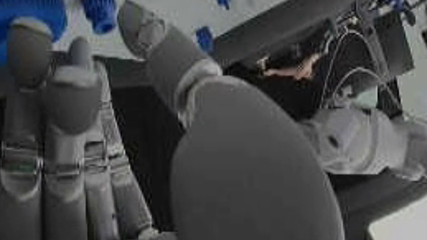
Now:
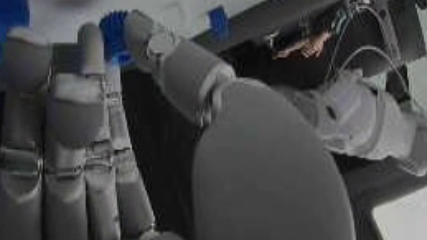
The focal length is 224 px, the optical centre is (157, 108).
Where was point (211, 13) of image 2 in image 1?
[198, 33]
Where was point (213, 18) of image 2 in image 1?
[199, 37]
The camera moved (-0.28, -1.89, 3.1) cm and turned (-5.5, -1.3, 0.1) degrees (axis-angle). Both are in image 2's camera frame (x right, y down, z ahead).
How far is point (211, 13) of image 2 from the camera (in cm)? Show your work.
In image 1: (198, 33)
Lens distortion: too large to triangulate
Depth ≈ 23.8 cm
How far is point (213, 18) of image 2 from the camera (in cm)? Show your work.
In image 1: (199, 37)
Lens distortion: too large to triangulate
Depth ≈ 23.6 cm
